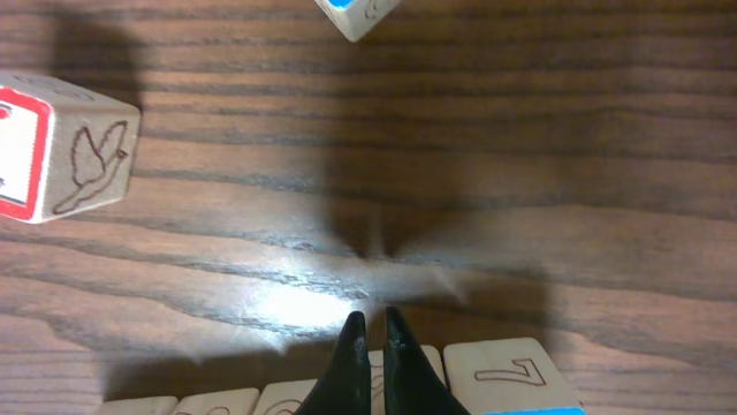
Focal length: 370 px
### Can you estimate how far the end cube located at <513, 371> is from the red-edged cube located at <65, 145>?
12.8 centimetres

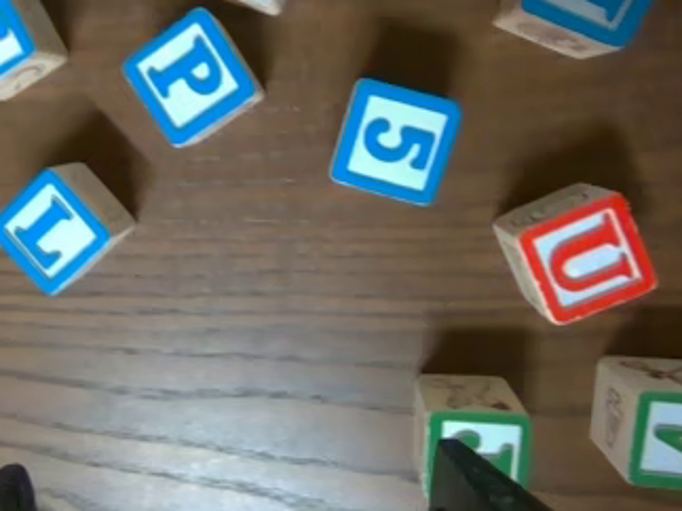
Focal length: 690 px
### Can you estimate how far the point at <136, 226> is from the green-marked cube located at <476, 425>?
12.8 centimetres

